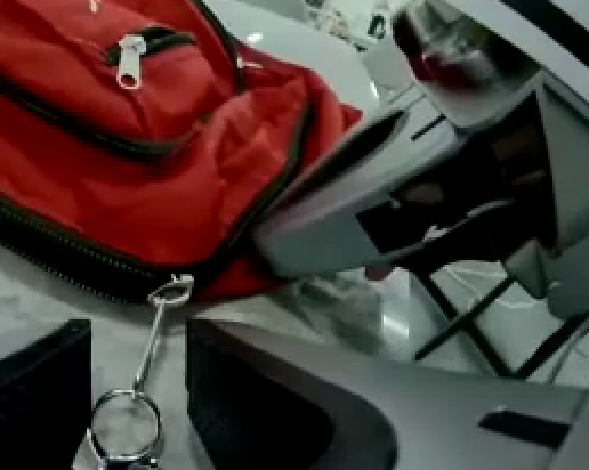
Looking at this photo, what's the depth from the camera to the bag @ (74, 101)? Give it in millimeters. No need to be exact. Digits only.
135
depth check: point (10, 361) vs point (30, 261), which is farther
point (30, 261)
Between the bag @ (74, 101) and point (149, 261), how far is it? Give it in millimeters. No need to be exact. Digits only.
91
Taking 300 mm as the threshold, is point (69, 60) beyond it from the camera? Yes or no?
No.
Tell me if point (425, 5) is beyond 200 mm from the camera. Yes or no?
No.
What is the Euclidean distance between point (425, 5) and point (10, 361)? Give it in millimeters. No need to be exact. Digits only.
200
